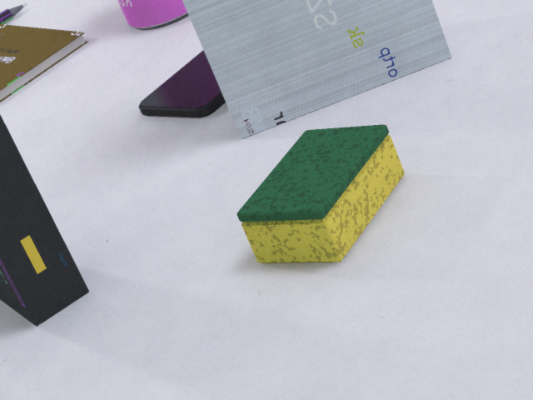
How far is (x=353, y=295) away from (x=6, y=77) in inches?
21.83

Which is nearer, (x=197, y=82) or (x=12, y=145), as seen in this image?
(x=12, y=145)

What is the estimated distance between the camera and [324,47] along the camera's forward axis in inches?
41.11

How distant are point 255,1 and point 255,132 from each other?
0.300ft

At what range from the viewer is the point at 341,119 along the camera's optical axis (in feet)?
3.408

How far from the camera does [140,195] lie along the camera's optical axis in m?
1.052

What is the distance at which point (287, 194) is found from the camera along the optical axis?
0.897 metres

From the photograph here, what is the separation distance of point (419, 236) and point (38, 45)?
22.48 inches

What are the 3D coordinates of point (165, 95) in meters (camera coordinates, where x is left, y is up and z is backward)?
(0.073, 0.076, -1.160)

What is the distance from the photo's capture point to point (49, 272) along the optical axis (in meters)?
0.945

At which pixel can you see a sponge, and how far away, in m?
(321, 195), 0.881 m

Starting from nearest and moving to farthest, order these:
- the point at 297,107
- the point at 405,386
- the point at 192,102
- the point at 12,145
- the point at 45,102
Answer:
the point at 405,386, the point at 12,145, the point at 297,107, the point at 192,102, the point at 45,102

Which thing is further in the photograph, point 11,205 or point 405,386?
point 11,205

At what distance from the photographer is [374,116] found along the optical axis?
3.363 feet

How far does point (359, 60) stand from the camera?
1050 mm

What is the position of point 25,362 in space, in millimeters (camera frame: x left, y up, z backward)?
(138, -93, -918)

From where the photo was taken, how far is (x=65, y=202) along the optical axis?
3.560ft

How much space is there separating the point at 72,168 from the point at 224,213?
0.605 ft
